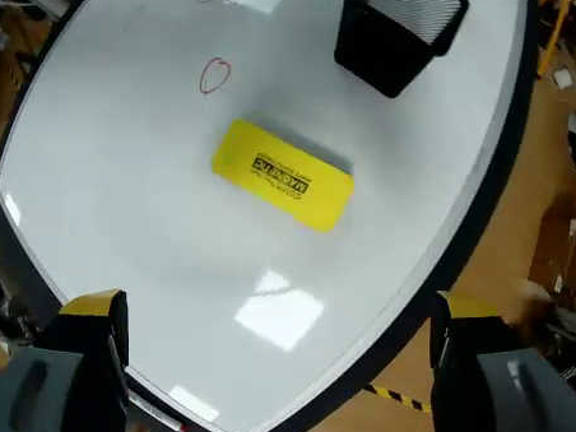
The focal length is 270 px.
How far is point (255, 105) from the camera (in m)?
0.24
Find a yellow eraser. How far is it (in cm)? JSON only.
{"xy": [300, 184], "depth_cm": 20.1}
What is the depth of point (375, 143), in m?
0.23
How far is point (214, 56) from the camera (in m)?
0.24
